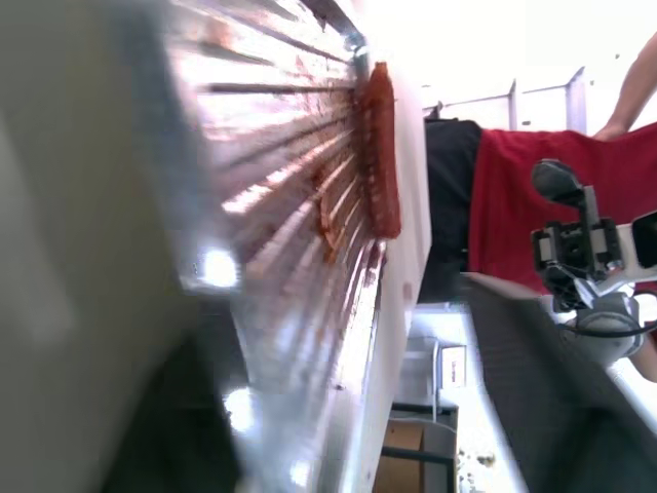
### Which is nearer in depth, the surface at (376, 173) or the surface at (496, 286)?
The surface at (496, 286), it seems.

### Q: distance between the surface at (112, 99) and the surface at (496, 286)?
Around 83 mm.

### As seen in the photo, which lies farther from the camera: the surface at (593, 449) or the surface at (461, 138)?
The surface at (461, 138) is more distant.

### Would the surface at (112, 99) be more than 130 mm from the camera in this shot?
no

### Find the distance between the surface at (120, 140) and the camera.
About 73 mm from the camera.

